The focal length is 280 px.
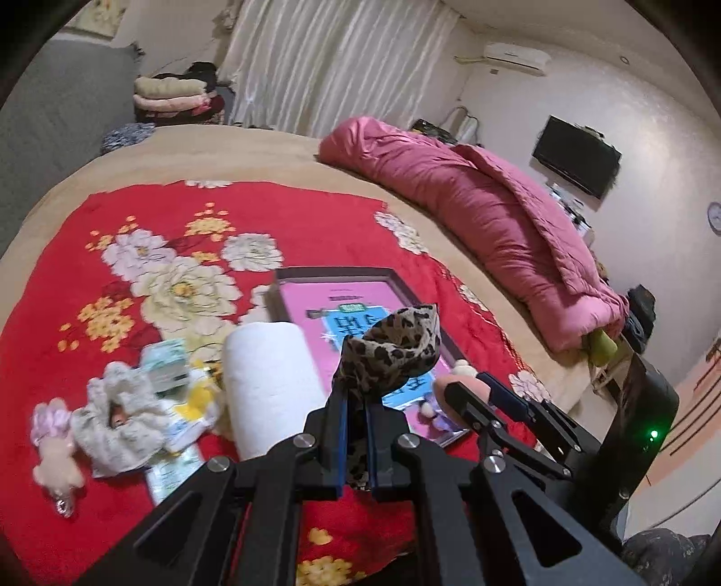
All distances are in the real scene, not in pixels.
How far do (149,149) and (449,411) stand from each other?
128.8cm

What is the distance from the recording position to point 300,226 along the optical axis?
1.883 ft

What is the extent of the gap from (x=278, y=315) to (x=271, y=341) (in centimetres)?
13.1

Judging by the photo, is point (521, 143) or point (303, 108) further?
point (303, 108)

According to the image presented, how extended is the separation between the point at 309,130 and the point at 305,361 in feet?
9.586

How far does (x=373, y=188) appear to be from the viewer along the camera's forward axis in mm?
999

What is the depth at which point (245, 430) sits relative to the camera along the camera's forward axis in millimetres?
191

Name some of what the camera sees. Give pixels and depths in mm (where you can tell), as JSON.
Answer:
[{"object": "rolled pink quilt", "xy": [486, 217], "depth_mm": 746}, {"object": "pale floral scrunchie", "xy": [115, 422]}, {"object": "white paper roll", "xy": [270, 383], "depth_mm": 213}, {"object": "small pink plush charm", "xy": [52, 446]}, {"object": "leopard-print scrunchie", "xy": [392, 347], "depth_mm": 102}]

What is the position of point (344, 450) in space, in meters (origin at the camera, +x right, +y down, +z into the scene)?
(-0.004, 0.042, 0.079)

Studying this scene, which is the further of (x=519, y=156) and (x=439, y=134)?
(x=439, y=134)

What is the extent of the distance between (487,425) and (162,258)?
1.632 feet

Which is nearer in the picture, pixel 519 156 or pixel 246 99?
pixel 246 99

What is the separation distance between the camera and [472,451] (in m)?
0.303

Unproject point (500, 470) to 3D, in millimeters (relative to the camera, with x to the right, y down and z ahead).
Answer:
(40, 44, 62)

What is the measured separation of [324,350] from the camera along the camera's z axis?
349 mm

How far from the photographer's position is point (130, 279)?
0.318 metres

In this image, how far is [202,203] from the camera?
509mm

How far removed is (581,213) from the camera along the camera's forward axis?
162.0 centimetres
